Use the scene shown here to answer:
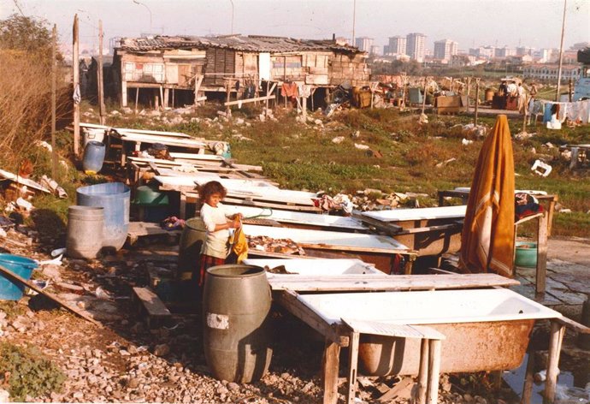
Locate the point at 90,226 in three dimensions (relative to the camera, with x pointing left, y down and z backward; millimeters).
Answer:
(2356, 280, -8305)

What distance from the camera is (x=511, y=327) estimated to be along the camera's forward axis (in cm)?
534

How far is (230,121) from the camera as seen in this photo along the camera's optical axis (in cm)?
2464

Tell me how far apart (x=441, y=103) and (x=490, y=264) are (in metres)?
24.6

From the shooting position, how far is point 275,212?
9.19 meters

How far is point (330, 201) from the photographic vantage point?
10.0 meters

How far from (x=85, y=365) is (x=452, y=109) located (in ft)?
89.6

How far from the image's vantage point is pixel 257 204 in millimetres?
9547

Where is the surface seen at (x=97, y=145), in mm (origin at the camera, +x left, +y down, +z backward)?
(3743, -1080, -13711)

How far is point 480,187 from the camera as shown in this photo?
6.88 meters

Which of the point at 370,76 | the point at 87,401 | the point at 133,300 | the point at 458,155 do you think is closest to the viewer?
the point at 87,401

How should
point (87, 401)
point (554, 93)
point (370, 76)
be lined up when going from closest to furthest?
point (87, 401) < point (370, 76) < point (554, 93)

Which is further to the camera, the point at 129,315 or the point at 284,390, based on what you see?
the point at 129,315

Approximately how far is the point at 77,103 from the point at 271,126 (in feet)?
31.6

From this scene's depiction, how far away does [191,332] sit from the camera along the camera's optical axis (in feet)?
20.8

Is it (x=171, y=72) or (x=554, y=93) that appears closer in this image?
(x=171, y=72)

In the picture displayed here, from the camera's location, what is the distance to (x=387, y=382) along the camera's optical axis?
223 inches

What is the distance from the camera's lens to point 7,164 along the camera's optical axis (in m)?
11.3

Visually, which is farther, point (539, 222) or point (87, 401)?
point (539, 222)

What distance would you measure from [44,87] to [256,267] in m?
10.1

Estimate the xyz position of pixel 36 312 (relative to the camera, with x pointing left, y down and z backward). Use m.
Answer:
(2.26, 0.97, -6.32)

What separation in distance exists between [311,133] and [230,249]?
16.3 metres

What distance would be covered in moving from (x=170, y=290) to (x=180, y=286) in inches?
4.6
